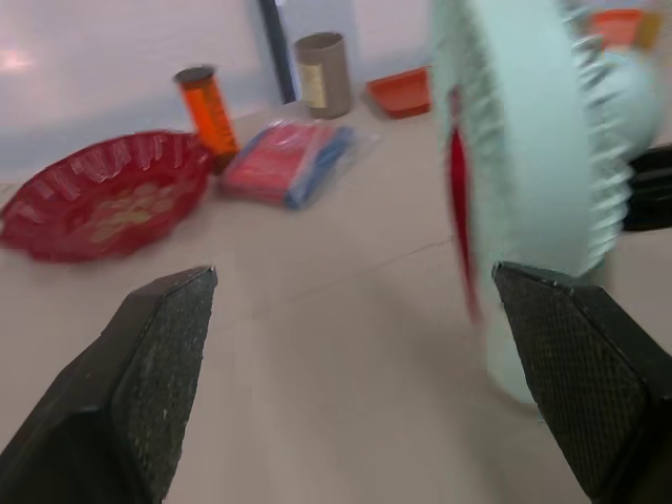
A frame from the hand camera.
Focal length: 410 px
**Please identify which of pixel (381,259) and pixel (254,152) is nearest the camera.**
Pixel (381,259) is closest.

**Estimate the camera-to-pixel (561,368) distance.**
7.5 cm, roughly.

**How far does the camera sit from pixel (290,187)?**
It's 42.6 cm away.

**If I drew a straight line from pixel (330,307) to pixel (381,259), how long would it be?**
Close to 6.7 cm.

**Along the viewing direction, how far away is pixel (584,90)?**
Pixel (584,90) sits about 10.5 cm away.

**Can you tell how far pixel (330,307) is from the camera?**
Somewhere near 33.8 cm.

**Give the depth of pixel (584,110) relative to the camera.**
10.5 cm.

